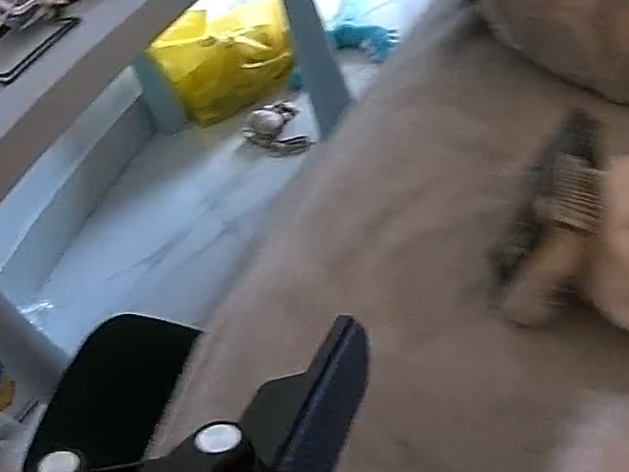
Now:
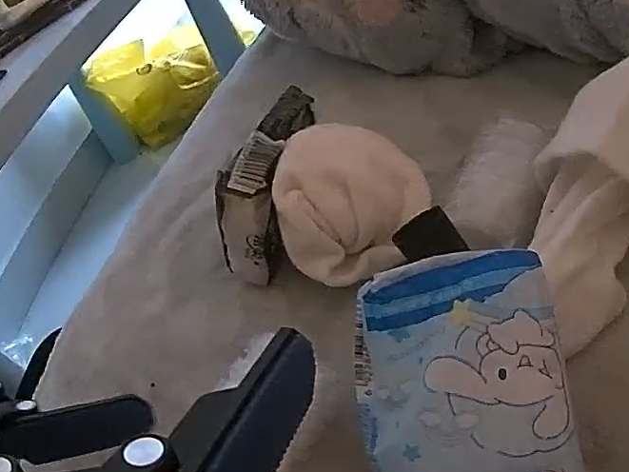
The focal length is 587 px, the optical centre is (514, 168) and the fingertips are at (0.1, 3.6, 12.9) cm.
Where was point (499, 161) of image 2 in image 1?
out of view
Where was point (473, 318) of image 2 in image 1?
out of view
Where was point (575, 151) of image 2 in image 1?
out of view
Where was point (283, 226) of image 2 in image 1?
[604, 269]
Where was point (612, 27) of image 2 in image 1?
out of view
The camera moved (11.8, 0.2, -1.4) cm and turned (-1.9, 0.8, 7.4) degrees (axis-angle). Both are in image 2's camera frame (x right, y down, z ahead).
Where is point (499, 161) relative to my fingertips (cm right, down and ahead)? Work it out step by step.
Same point in image 1: out of view, so can't triangulate
Estimated depth ≈ 23.7 cm
Right of the camera = (x - centre x) × depth / focal length = (499 - 514) × 23.7 / 587 = -0.6 cm
Down from the camera = (y - centre y) × depth / focal length = (161 - 168) × 23.7 / 587 = -0.3 cm
Offset = (right, down, depth) - fingertips = (-0.6, -0.3, 23.7) - (0.1, 3.6, 12.9) = (-0.7, -3.9, 10.8) cm
Would closing now pinch that exact spot? no
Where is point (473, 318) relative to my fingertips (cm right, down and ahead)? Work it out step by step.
Same point in image 1: out of view, so can't triangulate
Estimated depth ≈ 15.3 cm
Right of the camera = (x - centre x) × depth / focal length = (473 - 514) × 15.3 / 587 = -1.1 cm
Down from the camera = (y - centre y) × depth / focal length = (318 - 168) × 15.3 / 587 = 3.9 cm
Offset = (right, down, depth) - fingertips = (-1.1, 3.9, 15.3) - (0.1, 3.6, 12.9) = (-1.2, 0.3, 2.4) cm
Would closing now pinch that exact spot? no
